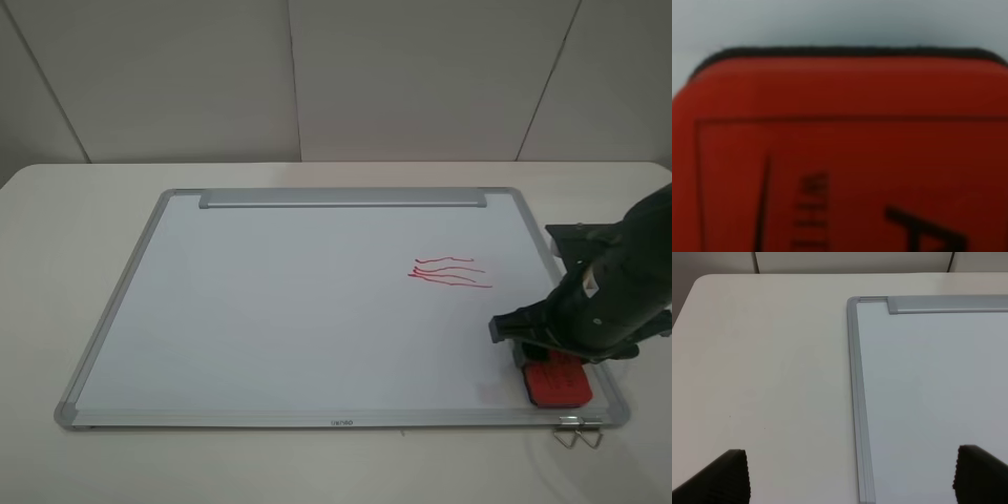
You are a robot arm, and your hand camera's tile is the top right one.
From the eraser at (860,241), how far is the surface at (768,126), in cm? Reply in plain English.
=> The vector from the eraser at (860,241) to the surface at (768,126) has a length of 2.0 cm.
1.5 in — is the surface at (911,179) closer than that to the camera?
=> no
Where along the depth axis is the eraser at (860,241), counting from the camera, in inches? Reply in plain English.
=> Looking through the camera, the eraser at (860,241) is about 3.6 in away.
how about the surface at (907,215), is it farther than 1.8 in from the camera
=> yes
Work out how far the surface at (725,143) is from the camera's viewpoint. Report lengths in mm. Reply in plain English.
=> In this image, the depth of the surface at (725,143) is roughly 88 mm.
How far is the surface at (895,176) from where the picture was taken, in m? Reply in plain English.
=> The surface at (895,176) appears at a camera distance of 0.089 m.
